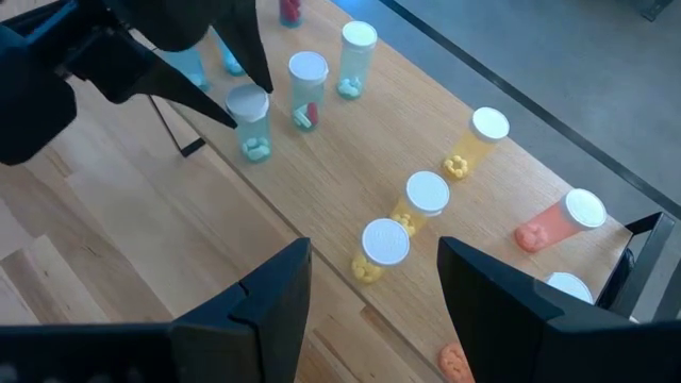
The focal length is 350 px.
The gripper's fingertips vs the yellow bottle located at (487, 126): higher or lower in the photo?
lower
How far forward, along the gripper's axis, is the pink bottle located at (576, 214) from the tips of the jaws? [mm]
96
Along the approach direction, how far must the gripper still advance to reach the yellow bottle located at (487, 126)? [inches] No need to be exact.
6
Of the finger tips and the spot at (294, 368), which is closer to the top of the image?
the finger tips
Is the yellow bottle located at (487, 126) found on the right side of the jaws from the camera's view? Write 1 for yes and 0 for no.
1
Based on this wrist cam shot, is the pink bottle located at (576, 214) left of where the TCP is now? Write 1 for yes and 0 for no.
0
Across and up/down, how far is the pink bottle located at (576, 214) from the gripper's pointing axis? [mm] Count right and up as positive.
(130, -30)
